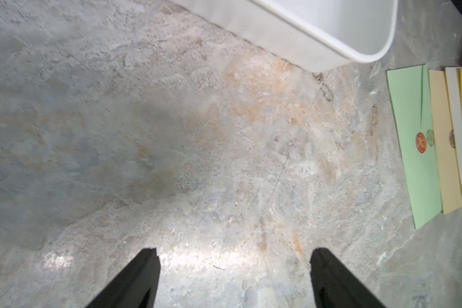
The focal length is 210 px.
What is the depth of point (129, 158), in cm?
15.8
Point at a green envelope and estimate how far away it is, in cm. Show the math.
Pixel: (408, 82)
Edges: (406, 67), (431, 218)
Apparent size = √((431 - 406)² + (218 - 67)²) = 153 px
Actual size ≈ 21.8 cm
Depth = focal length · actual size / apparent size = 210 · 21.8 / 153 = 29.9 cm
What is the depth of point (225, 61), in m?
0.192
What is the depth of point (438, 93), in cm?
33.7
